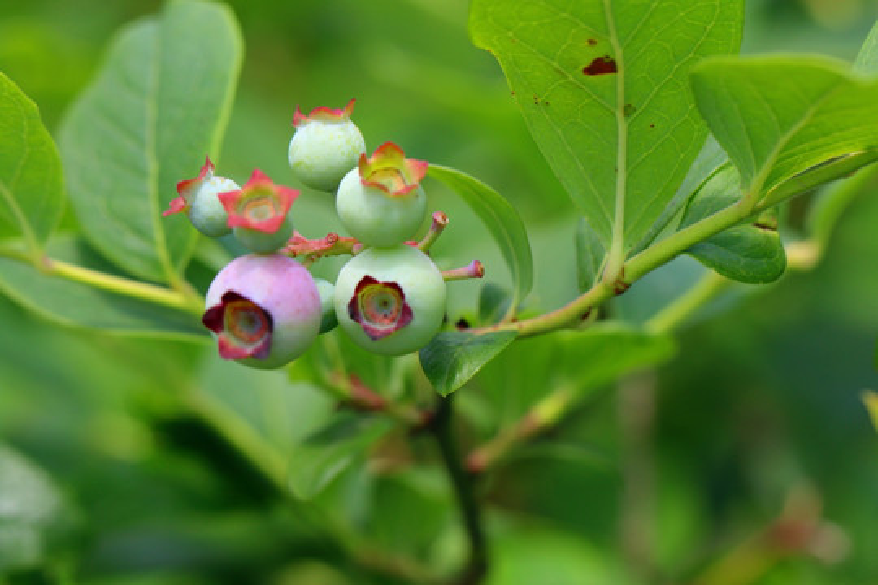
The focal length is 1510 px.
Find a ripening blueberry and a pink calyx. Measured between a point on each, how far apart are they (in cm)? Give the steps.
Ripening blueberry: at (262, 309), depth ≈ 15.4 cm
Pink calyx: at (259, 203), depth ≈ 15.7 cm
Gap in the image plane ≈ 1.1 cm
Depth gap = 15.7 - 15.4 = 0.3 cm
Distance = √(gap in the image plane² + depth gap²) = √(1.1² + 0.3²) = 1.1 cm
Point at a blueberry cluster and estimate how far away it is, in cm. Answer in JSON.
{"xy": [285, 288], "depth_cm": 15.5}
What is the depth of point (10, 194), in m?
0.200
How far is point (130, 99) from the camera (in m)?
0.229
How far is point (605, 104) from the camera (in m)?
0.168
